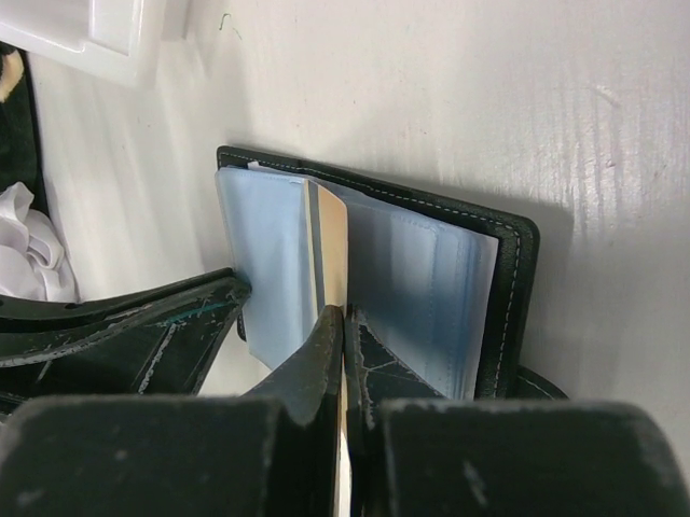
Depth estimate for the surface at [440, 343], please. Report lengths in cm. 13.3
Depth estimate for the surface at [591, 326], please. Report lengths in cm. 11.3
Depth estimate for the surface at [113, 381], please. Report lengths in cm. 20.4
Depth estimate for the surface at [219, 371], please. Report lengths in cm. 29.5
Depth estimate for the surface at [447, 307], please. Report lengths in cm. 12.7
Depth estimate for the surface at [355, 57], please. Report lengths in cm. 14.8
